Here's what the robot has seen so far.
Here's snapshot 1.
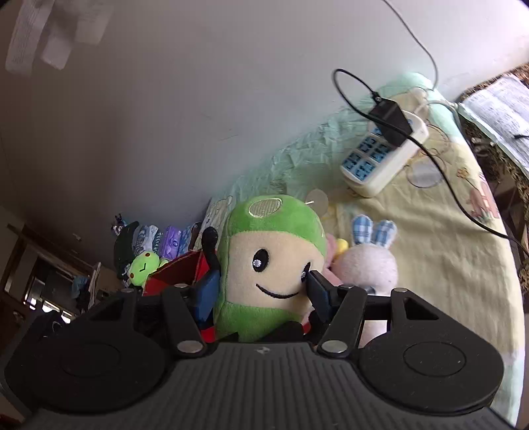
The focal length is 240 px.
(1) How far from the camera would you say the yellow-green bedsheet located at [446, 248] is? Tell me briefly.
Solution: I'd say 25.7 centimetres.
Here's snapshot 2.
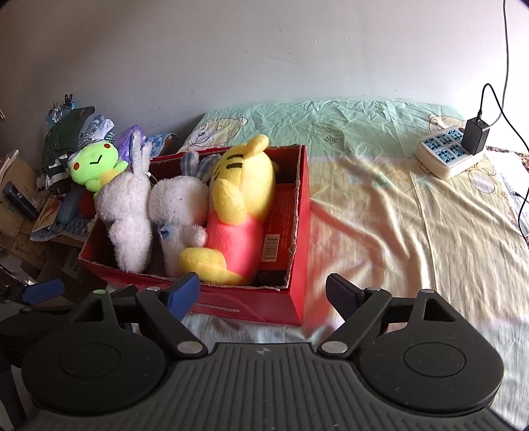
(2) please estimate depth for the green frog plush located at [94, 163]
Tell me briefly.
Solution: I'd estimate 48.1 centimetres.
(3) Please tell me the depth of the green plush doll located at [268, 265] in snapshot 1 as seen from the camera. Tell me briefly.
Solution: Somewhere near 13.0 centimetres.
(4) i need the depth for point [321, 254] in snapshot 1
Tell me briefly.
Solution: It's about 14.3 centimetres away.
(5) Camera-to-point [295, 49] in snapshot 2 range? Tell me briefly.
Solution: Approximately 50.8 centimetres.
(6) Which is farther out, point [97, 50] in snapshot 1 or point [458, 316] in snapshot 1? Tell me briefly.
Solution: The farther one is point [97, 50] in snapshot 1.
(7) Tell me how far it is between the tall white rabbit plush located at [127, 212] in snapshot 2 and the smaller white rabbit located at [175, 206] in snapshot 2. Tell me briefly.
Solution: The distance is about 5.6 centimetres.
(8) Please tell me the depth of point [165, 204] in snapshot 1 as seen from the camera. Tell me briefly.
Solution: Maybe 102.3 centimetres.
